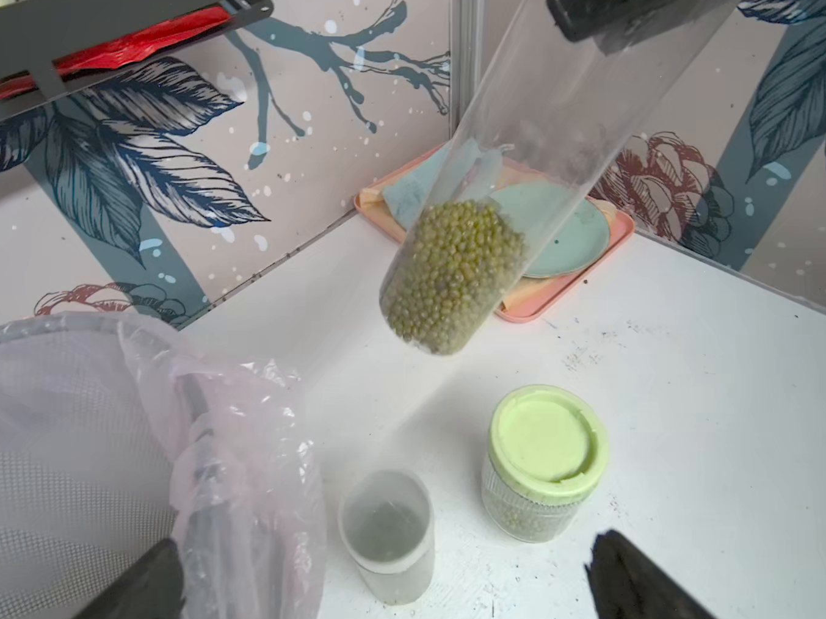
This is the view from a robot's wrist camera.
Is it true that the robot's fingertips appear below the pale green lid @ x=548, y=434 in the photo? yes
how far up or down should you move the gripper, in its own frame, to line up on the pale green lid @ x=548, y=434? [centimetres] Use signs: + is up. -11.4
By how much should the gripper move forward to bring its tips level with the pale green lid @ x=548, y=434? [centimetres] 16.8
